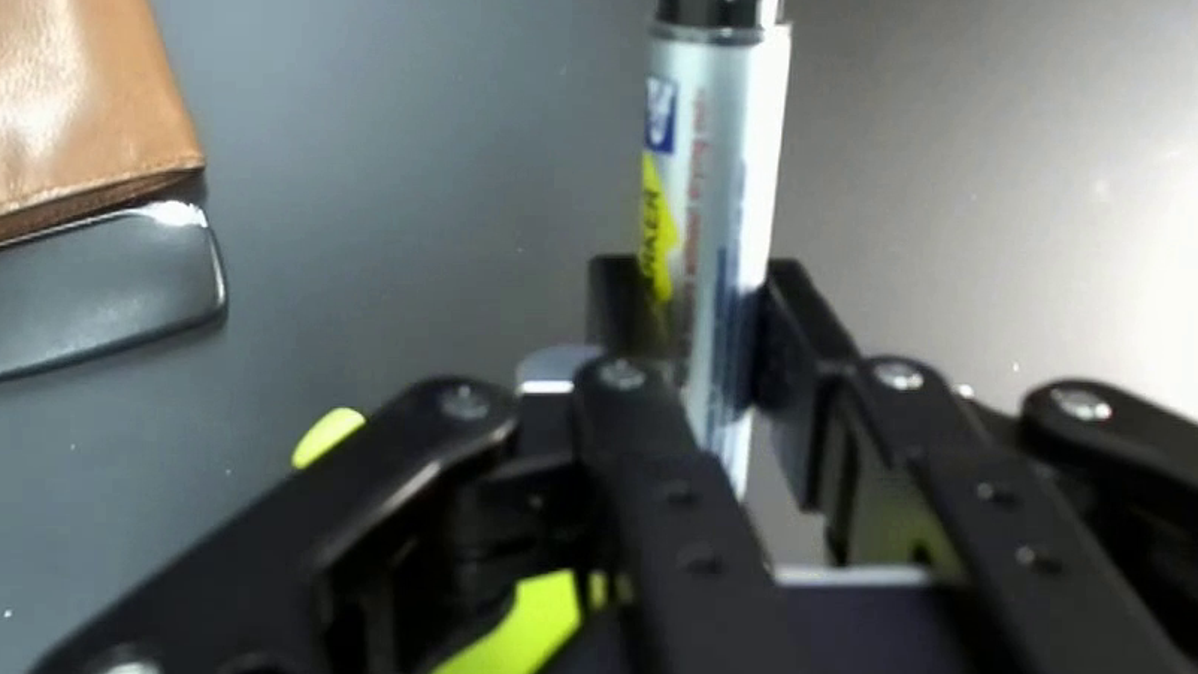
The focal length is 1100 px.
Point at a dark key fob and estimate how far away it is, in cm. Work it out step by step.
Position in the image: (105, 283)
Edges: (58, 227), (95, 354)
Size in the image = sqrt((95 - 58)^2 + (354 - 227)^2) = 132 px
Actual size ≈ 3.5 cm
Distance from the camera = focal length * actual size / size in the image = 1100 * 3.5 / 132 = 29.2 cm
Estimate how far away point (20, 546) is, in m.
0.286
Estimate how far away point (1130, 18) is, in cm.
39.6
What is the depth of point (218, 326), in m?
0.307
